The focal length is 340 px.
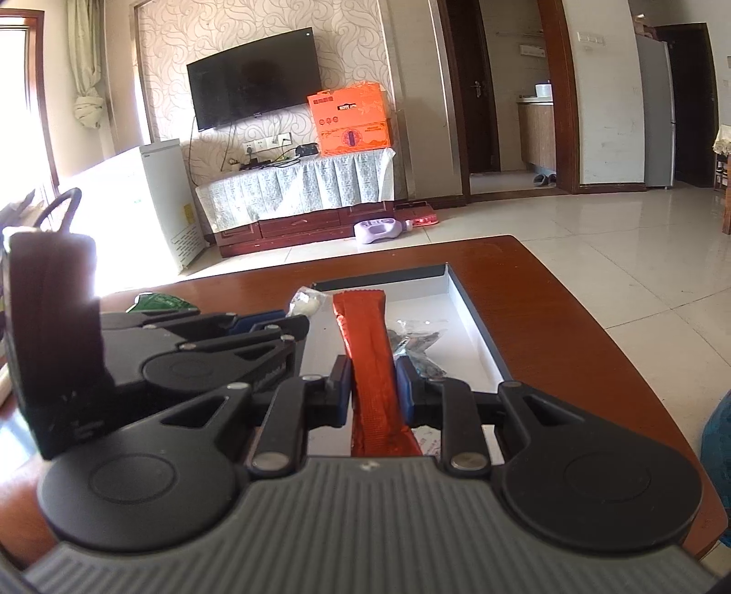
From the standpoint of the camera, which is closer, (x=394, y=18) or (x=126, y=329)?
(x=126, y=329)

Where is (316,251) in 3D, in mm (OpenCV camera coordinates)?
(-330, -184, 1973)

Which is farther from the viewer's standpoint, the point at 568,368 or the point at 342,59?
the point at 342,59

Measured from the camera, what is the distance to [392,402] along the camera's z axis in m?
0.112

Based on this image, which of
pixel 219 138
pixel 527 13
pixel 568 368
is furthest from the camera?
pixel 527 13

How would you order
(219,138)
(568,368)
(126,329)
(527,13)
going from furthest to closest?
1. (527,13)
2. (219,138)
3. (568,368)
4. (126,329)

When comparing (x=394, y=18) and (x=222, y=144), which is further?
(x=222, y=144)

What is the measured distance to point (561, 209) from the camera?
2.120 meters

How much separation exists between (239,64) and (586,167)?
2.811 metres

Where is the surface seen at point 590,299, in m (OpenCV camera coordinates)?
(0.845, 0.068, 1.136)

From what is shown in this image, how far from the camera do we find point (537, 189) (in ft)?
8.479

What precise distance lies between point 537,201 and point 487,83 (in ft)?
5.900

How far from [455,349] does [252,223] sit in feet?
6.478

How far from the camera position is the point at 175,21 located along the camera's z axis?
1.748m

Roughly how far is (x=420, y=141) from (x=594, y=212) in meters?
1.332

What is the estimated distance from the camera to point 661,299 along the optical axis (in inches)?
40.66

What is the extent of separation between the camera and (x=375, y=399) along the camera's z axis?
11.3 cm

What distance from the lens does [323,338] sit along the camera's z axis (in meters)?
0.357

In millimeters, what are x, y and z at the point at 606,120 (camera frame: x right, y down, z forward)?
(1976, -1373, 2147)

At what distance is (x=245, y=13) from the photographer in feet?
5.861

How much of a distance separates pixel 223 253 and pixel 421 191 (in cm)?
144.7

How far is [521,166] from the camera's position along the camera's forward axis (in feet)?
11.693

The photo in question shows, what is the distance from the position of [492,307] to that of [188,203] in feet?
8.073
